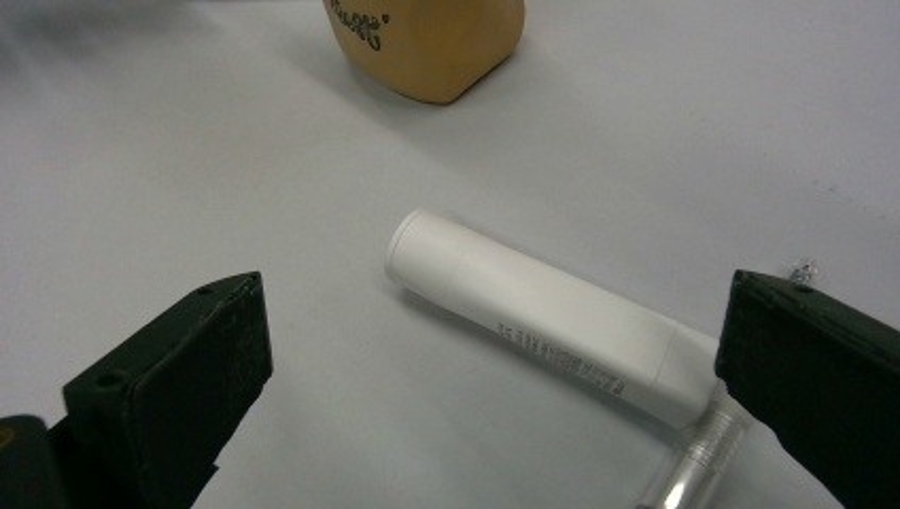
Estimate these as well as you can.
Q: From the camera's view, the tan cup is on which side of the white tube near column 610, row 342: right or left?
A: left
Q: For someone standing in front of the camera and facing it, is the white tube to their left or right?
A: left
Q: If this photo were flipped upside down, would the white tube appear below the tan cup?
A: no
